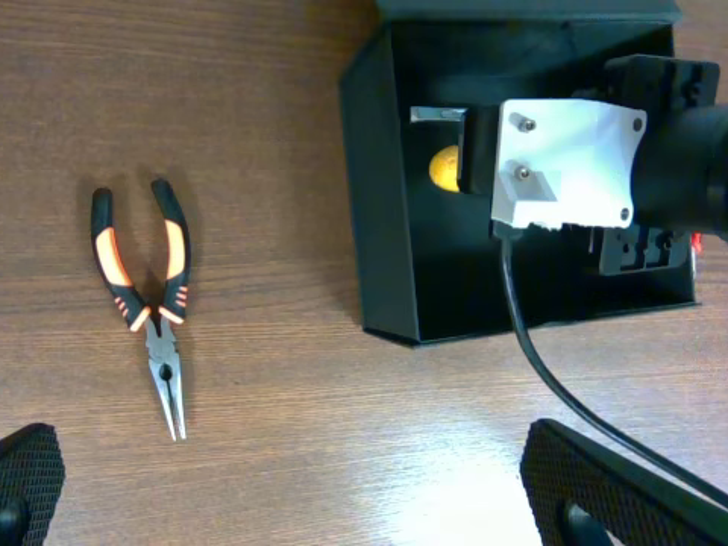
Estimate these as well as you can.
After going 10 in forward, am I still short of the orange-handled pliers? (Y/N) N
Side offset from my fingertips to the orange-handled pliers (inches)? Reply in plain English. Estimate: 3.3 in to the left.
